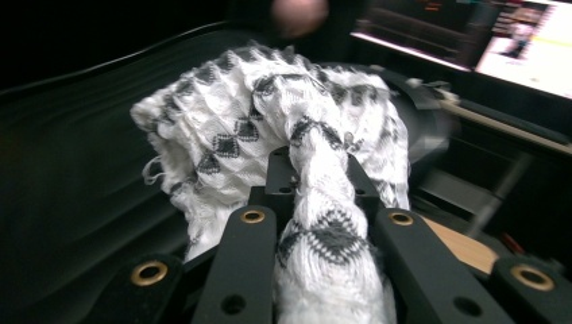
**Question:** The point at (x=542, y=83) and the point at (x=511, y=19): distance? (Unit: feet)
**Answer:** about 1.0 ft

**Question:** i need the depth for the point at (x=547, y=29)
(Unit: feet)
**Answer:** about 3.9 ft

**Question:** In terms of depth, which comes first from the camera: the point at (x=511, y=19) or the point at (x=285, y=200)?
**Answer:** the point at (x=285, y=200)

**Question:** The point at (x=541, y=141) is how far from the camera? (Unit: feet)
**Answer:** about 3.3 ft

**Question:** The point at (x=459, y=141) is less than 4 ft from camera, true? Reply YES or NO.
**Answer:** NO

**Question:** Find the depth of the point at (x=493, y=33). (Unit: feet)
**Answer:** about 4.3 ft

